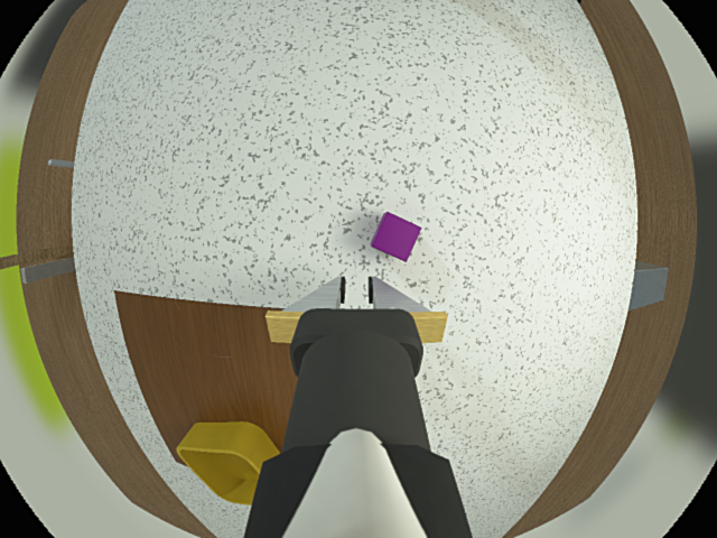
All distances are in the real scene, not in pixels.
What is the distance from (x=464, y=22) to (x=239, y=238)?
0.333m

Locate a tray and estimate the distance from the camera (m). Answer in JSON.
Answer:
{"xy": [226, 466], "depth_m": 0.259}

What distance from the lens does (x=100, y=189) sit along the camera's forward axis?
0.638ft

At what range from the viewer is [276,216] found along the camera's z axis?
20.4cm

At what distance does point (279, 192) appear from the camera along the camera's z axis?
0.201 m

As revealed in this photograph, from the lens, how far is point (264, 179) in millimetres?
199

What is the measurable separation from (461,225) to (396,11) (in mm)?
242

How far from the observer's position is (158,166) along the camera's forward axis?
193 millimetres

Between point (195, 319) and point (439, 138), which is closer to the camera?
point (439, 138)

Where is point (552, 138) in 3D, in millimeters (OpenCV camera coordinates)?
(208, -139, 188)

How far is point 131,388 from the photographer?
0.799ft

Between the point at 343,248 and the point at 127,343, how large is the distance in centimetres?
32.3

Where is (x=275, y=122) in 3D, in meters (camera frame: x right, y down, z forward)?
(-0.074, -0.130, 0.190)

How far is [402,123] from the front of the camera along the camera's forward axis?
190mm

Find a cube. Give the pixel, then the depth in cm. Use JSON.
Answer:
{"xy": [396, 237], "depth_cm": 17.9}

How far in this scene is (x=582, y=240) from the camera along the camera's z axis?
206mm

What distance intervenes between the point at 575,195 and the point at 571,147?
57 millimetres

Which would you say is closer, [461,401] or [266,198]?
[266,198]
